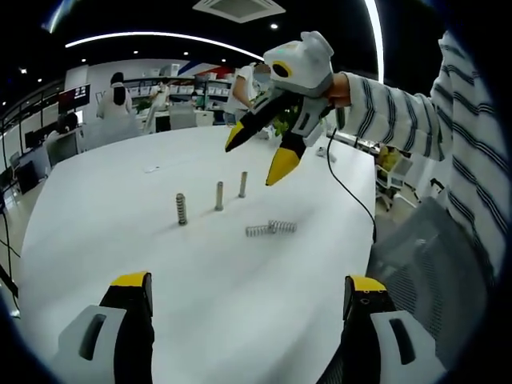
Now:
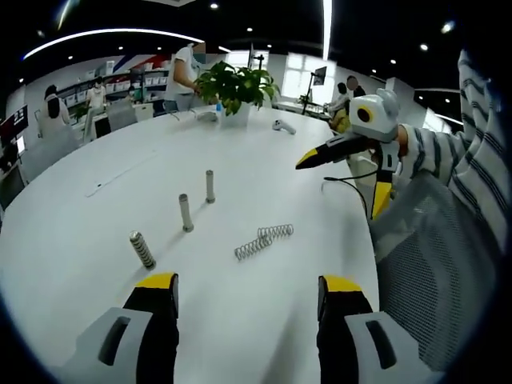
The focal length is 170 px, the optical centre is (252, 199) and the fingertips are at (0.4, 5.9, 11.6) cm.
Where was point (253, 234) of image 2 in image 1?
[264, 223]
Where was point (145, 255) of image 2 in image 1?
[182, 213]
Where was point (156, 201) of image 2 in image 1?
[200, 186]
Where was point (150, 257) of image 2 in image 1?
[184, 216]
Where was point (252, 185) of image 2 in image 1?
[278, 192]
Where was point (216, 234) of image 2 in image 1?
[237, 217]
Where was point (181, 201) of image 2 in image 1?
[218, 185]
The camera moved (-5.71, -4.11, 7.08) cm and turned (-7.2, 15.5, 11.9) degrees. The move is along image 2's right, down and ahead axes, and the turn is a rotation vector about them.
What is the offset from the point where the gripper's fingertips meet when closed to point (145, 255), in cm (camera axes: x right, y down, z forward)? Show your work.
Same point in image 1: (182, 213)
Lens distortion: too large to triangulate
Depth by eye: about 15.6 cm
Right of the camera: about -12.1 cm
Down from the camera: about 6.4 cm
Offset = (right, down, depth) - fingertips = (-12.1, 6.4, 15.6) - (0.4, 5.9, 11.6) = (-12.5, 0.5, 4.0) cm
If I closed now, would that point be between the fingertips? no
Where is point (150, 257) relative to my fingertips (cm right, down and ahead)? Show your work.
Same point in image 1: (184, 216)
Lens distortion: too large to triangulate
Depth by eye: about 16.5 cm
Right of the camera: about -12.1 cm
Down from the camera: about 6.8 cm
Offset = (right, down, depth) - fingertips = (-12.1, 6.8, 16.5) - (0.4, 5.9, 11.6) = (-12.5, 0.9, 4.9) cm
If I closed now, would that point be between the fingertips? no
